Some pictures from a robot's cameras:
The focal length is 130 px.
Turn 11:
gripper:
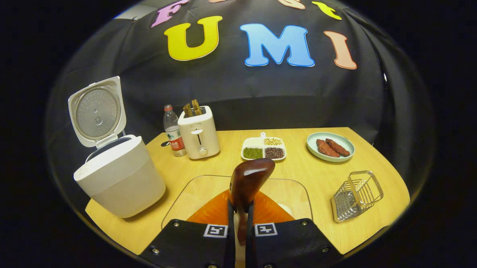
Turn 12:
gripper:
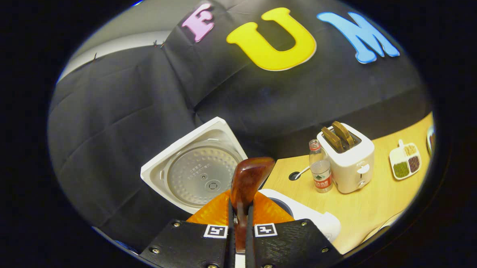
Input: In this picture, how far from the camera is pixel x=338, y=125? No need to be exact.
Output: 30cm
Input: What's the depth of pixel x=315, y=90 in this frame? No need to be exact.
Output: 42cm
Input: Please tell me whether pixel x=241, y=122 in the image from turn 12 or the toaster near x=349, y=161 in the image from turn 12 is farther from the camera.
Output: Pixel x=241, y=122 in the image from turn 12
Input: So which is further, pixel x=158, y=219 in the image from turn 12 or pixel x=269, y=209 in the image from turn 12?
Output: Pixel x=158, y=219 in the image from turn 12
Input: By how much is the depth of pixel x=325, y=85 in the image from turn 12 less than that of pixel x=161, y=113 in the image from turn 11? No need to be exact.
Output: 27cm
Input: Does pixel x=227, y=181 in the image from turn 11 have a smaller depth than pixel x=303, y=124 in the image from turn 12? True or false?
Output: True
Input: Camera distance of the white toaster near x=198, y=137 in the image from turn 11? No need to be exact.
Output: 41cm
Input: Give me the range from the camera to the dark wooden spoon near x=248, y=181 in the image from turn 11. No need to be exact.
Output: 8cm
